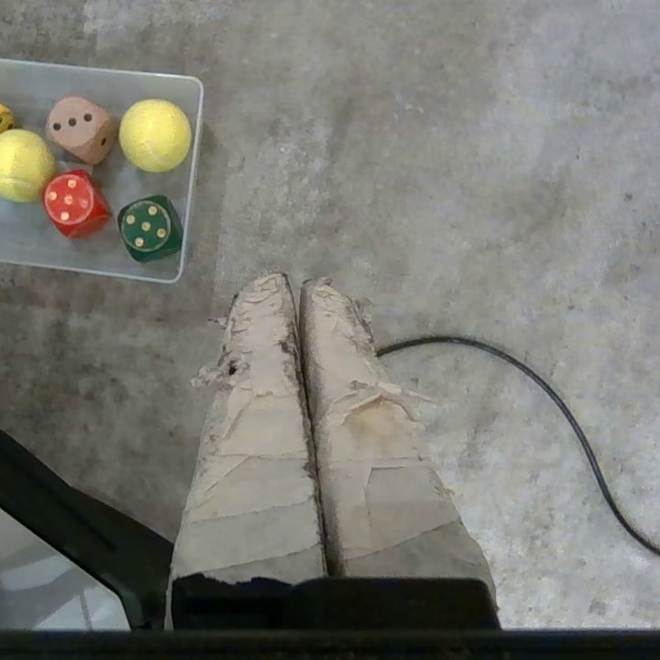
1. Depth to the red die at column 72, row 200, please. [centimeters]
~54.1cm
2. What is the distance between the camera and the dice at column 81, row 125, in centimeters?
~53.7cm
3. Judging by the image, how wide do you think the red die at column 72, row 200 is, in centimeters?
~5.0cm
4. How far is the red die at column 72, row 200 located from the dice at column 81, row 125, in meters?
~0.069m
